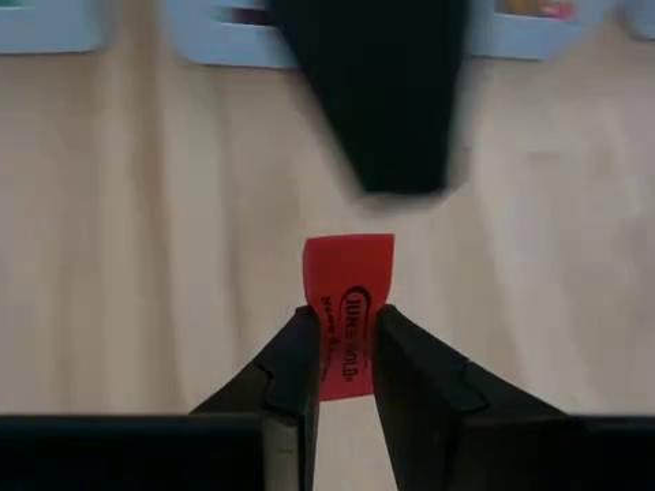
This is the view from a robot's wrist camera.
When you look at this photo, can you tell me which of the two, the spot at pixel (198, 156) or the red eraser at (348, 307), is positioned farther away from the camera that took it?
spot at pixel (198, 156)
Need to know how much deeper the spot at pixel (467, 255) is than the spot at pixel (381, 348). Report lengths in centimeters. Leave out the unit.
24.3
Does the spot at pixel (205, 127) or the spot at pixel (467, 460) sit farther from the camera?
spot at pixel (205, 127)
Report the depth value at the spot at pixel (328, 360). Report lengths in centimeters. Leave out the unit.
10.2
Would you say the spot at pixel (501, 307) lies more than 50 cm from where the camera is? Yes or no?
No
Measure the red eraser at (348, 307) to the spot at pixel (381, 348), straight line. Report lengths in centimeters. Leave out the unit.
1.3
